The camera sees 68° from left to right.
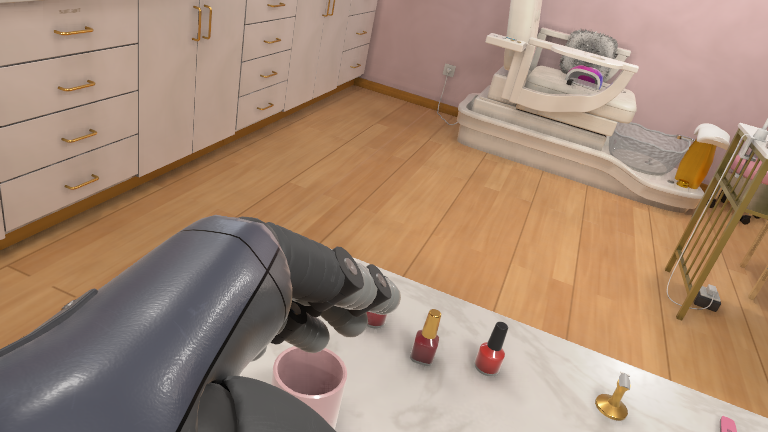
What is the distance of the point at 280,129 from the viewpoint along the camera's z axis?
3.40 m

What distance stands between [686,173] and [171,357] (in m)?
3.94

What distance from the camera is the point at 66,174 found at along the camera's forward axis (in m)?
2.00

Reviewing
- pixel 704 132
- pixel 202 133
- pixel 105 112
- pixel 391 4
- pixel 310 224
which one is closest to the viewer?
pixel 105 112

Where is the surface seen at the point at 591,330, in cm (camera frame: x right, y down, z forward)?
(81.2, 44.8, 223.2)

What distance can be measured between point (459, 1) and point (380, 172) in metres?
1.64

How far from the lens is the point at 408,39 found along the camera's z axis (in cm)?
424.7

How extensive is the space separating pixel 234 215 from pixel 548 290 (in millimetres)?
1378

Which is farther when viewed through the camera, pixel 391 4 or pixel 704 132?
pixel 391 4

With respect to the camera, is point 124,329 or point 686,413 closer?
point 124,329

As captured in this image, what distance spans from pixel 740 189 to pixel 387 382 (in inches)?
89.30

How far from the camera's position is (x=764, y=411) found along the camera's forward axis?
2013mm

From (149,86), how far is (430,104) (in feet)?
8.21

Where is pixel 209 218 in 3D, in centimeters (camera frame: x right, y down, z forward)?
(-4.2, 0.1, 13.6)

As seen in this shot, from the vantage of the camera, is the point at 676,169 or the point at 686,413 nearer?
the point at 686,413

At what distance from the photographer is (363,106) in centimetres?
410.3

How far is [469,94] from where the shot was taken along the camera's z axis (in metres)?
4.07

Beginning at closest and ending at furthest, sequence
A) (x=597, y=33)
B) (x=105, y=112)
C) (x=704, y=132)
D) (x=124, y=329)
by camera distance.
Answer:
(x=124, y=329) < (x=105, y=112) < (x=704, y=132) < (x=597, y=33)

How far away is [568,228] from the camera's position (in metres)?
3.01

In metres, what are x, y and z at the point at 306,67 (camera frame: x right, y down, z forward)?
(-0.473, -0.906, 3.481)

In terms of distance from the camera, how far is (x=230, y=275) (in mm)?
115

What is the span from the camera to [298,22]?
3194mm

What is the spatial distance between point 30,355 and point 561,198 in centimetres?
344.6
